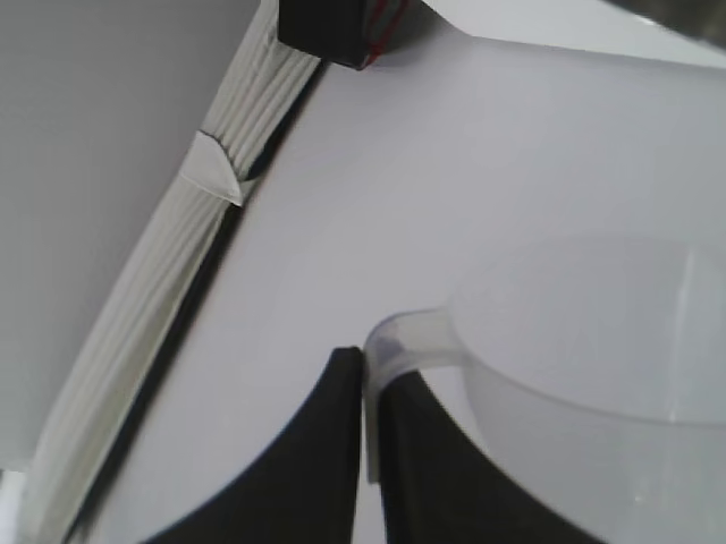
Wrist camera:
Q: what depth is point (x=86, y=273) at
Use centimeters. Return JSON.
A: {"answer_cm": 76.4}
Q: Point (x=436, y=439) — depth (centimeters)? Return JSON.
A: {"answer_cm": 8.5}
Q: Is point (x=511, y=512) nearer the camera than point (x=13, y=75), or is it the reverse? Return JSON.
A: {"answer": "point (x=511, y=512)"}
Q: How far off is point (x=168, y=96) from whoever took this picture (centimeters)? Return JSON.
A: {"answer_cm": 74.3}
Q: For this image, determine the depth of point (x=142, y=88). Use centimeters. Return JSON.
A: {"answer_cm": 72.7}
Q: Not the pixel distance, the real one: how far is point (x=86, y=273) from point (x=13, y=75) (centimeters)? Return JSON.
A: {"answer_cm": 25.0}
Q: What's the distance from my viewpoint to point (x=121, y=200) (centimeters)? Return JSON.
A: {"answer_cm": 75.5}
